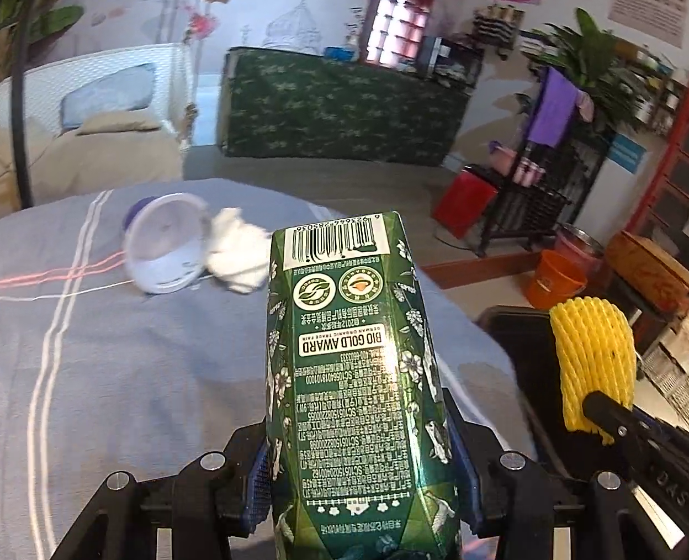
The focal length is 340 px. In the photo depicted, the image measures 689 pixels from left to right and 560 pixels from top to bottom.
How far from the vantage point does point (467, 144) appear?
2653 mm

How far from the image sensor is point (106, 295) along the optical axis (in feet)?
0.863

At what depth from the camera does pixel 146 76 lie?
1219 millimetres

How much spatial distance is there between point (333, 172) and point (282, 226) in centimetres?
180.0

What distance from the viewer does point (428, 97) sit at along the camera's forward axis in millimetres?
2353

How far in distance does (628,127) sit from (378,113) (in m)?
1.773

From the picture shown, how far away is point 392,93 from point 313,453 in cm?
258.8

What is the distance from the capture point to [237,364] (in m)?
0.238

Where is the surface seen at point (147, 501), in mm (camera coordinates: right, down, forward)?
(-52, 55, 62)

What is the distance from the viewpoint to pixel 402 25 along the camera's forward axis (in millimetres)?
2196

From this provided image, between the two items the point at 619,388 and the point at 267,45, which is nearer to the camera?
the point at 619,388

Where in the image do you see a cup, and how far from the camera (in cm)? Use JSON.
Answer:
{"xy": [165, 249], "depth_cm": 26.4}

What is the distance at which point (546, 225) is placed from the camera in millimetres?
1859

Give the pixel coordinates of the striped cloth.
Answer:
(32,338)

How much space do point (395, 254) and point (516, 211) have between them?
1.756 m

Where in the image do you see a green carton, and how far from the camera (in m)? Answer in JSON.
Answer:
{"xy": [358, 432], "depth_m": 0.082}

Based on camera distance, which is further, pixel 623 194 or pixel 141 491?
pixel 623 194

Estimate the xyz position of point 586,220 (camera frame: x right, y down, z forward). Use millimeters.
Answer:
(1649, -453, 1886)

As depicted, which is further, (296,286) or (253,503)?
(296,286)

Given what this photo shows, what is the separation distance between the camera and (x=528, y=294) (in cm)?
164.2
